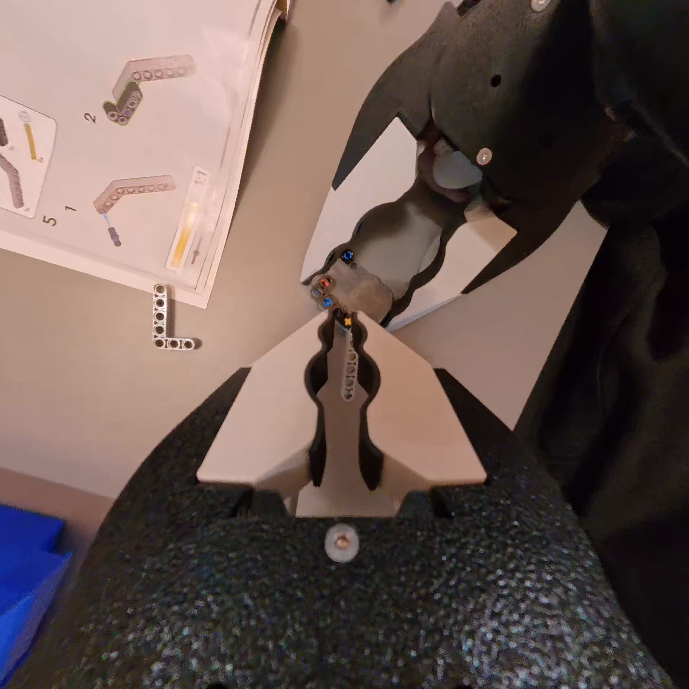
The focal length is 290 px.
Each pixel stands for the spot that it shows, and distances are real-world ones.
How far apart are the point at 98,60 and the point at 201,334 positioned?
0.145 meters

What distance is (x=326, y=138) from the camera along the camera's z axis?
188 mm

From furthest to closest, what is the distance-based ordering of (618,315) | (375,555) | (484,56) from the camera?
(618,315) > (484,56) > (375,555)

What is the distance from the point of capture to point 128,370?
0.585 feet

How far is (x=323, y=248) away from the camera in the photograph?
0.530 feet

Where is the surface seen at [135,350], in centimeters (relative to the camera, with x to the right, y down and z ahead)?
(-12.9, 0.4, 17.8)

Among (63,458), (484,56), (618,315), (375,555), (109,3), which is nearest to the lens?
(375,555)

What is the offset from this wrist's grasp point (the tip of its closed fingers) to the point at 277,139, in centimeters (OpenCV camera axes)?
(-4.2, -11.5, 3.0)

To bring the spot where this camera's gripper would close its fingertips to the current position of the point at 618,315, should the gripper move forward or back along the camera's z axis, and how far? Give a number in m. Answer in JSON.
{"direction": "forward", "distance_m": 0.077}

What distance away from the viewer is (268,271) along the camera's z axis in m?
0.190

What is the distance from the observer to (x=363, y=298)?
0.179m

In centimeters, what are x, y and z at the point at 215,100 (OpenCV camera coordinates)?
(-6.9, -13.1, 15.5)

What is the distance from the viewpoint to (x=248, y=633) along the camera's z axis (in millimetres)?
40

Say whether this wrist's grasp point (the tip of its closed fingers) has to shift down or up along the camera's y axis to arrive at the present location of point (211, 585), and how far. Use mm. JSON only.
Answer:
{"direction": "down", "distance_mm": 52}

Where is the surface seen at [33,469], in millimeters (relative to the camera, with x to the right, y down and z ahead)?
(-186, 75, 173)

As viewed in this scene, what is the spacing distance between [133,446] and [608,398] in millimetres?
333

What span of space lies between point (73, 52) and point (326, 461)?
0.880ft

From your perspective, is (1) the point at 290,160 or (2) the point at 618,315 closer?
(1) the point at 290,160

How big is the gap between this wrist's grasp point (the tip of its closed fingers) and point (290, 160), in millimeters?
114

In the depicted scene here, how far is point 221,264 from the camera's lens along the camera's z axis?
0.601 feet

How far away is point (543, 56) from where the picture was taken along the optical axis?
0.098 meters

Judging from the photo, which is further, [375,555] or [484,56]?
[484,56]

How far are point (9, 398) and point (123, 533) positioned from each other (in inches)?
7.43

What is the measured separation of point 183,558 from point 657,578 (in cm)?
27.7

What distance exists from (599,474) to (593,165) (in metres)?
0.211

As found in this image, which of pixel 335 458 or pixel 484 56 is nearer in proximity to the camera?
pixel 484 56

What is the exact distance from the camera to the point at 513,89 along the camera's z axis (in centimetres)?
10.5
